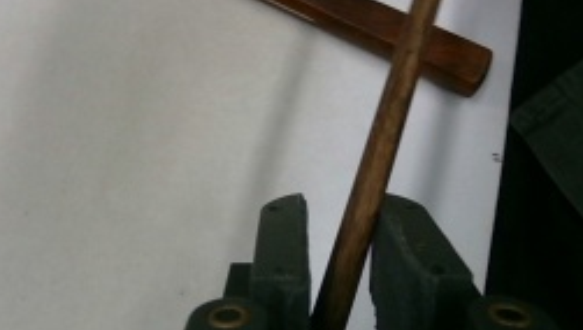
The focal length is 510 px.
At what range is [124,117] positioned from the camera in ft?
0.55

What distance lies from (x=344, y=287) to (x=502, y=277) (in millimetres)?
148

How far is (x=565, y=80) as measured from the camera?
0.22m

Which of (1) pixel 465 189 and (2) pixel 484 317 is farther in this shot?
(1) pixel 465 189

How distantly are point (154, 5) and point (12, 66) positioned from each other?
0.05 meters

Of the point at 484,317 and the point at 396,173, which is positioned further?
the point at 396,173

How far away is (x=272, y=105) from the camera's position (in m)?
0.17

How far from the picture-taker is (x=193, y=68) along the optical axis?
0.566ft

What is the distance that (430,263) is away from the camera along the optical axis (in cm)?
7.6

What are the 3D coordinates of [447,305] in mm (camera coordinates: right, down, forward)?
(23, 21, 72)

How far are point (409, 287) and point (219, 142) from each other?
10.0 cm

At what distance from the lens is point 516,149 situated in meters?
0.23

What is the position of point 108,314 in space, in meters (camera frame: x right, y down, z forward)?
(-0.055, 0.045, 0.148)

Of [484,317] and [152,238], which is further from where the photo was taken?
[152,238]

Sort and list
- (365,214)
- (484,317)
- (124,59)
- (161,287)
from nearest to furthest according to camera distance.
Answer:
(484,317) → (365,214) → (161,287) → (124,59)

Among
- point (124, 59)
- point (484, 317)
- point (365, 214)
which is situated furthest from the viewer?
point (124, 59)

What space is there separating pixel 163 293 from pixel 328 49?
0.10 metres

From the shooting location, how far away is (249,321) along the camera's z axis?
67mm

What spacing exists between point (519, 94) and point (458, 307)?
18.6 centimetres

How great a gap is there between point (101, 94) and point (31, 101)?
0.02m

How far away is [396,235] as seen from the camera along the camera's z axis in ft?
0.28

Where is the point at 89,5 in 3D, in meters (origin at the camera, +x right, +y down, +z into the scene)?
(-0.071, -0.055, 0.181)

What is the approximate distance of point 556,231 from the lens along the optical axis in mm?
215
